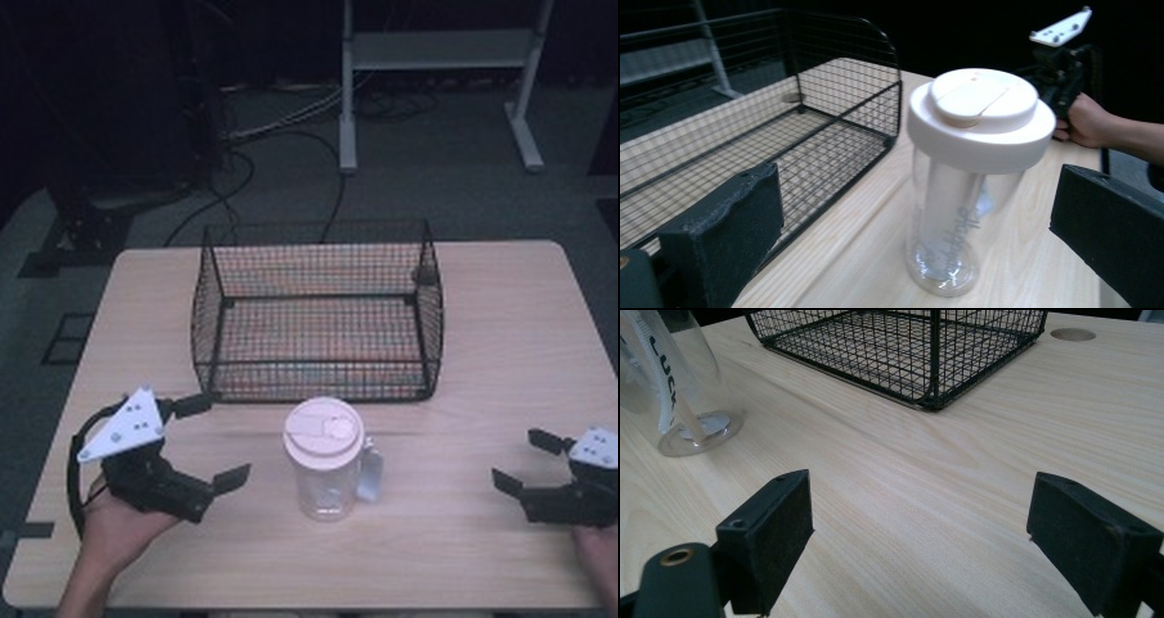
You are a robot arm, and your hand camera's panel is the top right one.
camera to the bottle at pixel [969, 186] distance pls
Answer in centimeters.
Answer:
~15.7 cm
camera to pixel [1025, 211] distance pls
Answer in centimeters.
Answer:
~32.3 cm
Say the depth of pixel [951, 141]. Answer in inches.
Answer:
~5.6 in
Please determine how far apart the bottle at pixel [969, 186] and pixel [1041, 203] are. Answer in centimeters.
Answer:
~22.5 cm
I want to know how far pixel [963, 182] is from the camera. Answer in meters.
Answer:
~0.157 m
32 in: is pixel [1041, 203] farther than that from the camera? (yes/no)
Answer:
no
